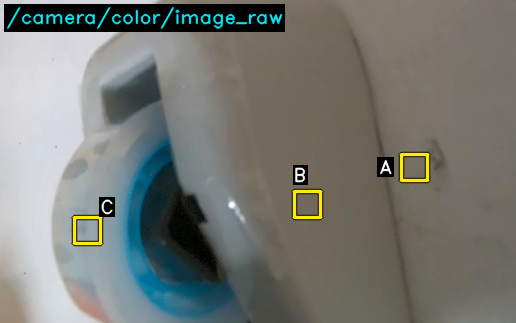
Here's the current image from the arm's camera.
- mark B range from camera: 3 in
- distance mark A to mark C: 3 in
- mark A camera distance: 4 in
